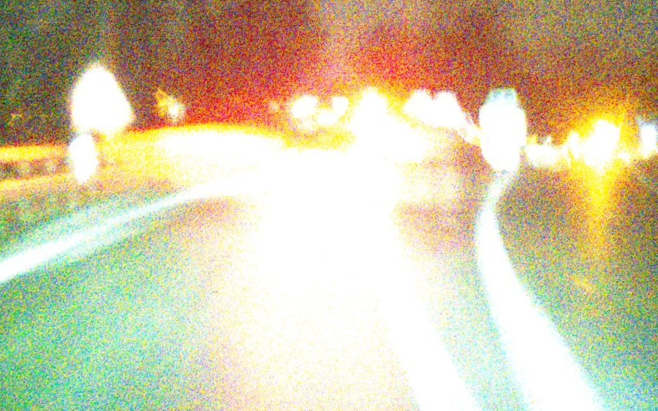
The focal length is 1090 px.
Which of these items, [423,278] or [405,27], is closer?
[423,278]

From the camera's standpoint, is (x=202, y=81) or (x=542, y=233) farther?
(x=202, y=81)

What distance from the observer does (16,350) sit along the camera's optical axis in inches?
293

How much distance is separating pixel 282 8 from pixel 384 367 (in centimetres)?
1811

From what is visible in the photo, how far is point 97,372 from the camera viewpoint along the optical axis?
22.6 feet

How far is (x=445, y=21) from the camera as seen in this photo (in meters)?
24.8

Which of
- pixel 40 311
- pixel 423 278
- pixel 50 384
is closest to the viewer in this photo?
pixel 50 384

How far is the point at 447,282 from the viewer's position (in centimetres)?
1100

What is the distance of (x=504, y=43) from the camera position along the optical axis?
24.9 metres

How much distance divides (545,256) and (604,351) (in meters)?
5.71

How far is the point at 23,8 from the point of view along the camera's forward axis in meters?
29.1

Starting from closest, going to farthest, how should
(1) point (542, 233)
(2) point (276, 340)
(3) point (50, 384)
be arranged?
(3) point (50, 384), (2) point (276, 340), (1) point (542, 233)

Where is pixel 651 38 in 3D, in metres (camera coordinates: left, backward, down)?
(-7.35, -24.82, -3.64)

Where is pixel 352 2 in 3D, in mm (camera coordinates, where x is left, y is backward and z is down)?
(-527, -24705, -4430)

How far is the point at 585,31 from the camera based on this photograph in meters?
24.9

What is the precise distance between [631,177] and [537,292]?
50.6ft

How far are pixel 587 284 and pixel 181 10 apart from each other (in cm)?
1548

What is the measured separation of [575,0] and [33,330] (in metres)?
19.1

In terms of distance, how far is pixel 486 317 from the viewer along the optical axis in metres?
9.24

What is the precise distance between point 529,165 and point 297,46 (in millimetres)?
29589

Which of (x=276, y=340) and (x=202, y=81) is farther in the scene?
(x=202, y=81)

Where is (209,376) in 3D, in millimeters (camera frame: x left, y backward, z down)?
(753, -6887, 1020)

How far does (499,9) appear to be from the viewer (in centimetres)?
2472
